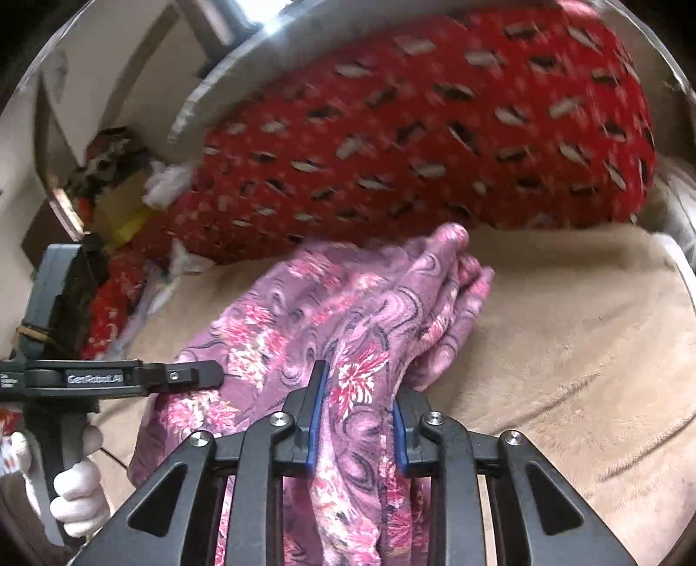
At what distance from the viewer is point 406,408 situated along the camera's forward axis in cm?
8.8

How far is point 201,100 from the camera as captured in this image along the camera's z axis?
281 mm

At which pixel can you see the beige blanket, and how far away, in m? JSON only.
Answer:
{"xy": [565, 348], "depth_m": 0.134}

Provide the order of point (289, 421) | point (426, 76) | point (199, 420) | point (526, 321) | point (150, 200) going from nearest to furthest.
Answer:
point (289, 421)
point (199, 420)
point (526, 321)
point (426, 76)
point (150, 200)

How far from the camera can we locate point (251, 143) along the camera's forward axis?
346mm

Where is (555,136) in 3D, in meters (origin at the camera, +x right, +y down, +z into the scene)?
(0.231, -0.183, 0.195)

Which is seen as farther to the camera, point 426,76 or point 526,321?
point 426,76

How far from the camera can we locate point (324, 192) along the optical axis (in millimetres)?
375

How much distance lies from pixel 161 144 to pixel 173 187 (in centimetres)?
36.5

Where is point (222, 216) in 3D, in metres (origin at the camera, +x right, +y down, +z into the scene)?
(-0.263, -0.166, 0.483)

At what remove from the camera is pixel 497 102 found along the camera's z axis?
0.200 metres

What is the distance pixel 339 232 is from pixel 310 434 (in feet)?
1.220

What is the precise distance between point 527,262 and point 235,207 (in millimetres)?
475

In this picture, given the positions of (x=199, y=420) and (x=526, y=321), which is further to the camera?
(x=526, y=321)

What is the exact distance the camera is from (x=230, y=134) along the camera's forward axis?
34.3cm

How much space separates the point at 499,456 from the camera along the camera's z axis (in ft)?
0.199

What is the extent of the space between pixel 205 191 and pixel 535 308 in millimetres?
564

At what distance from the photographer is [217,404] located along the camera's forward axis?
142mm
